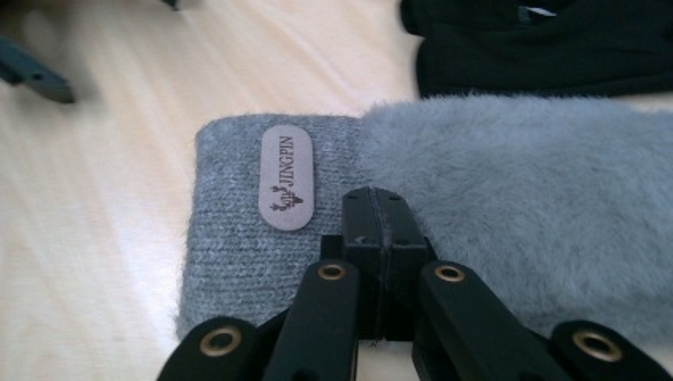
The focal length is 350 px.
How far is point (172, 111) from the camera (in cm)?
17.1
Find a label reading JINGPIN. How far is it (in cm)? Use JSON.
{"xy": [286, 177], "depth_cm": 12.3}
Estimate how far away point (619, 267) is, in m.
0.094
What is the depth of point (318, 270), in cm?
7.2
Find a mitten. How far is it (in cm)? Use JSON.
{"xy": [507, 207], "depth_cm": 10.9}
